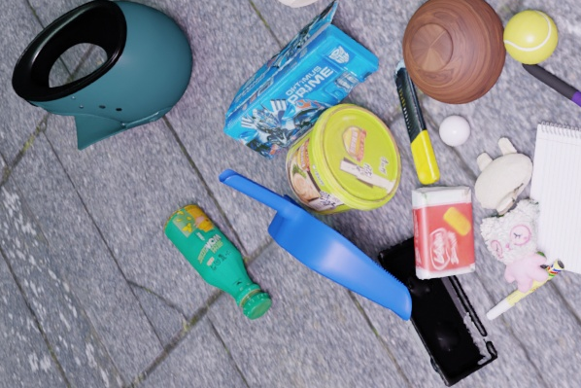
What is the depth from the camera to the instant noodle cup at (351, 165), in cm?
119.8
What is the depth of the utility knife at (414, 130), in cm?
119.8
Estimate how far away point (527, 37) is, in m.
1.042
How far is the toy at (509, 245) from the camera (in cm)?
110.5
